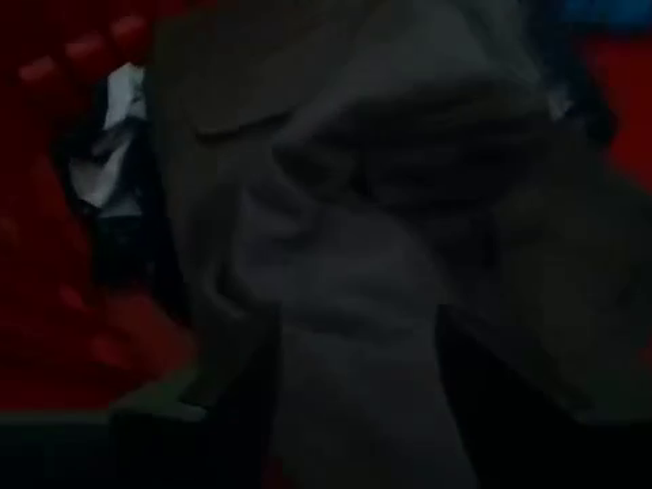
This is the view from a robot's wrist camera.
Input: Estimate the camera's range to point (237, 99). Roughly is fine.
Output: 229 mm
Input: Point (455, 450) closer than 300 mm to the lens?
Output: Yes
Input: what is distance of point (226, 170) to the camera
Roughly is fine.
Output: 205 mm
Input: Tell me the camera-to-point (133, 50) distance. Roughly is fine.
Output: 289 mm
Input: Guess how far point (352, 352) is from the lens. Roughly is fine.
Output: 156 mm
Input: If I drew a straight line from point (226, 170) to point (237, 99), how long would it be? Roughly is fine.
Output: 47 mm
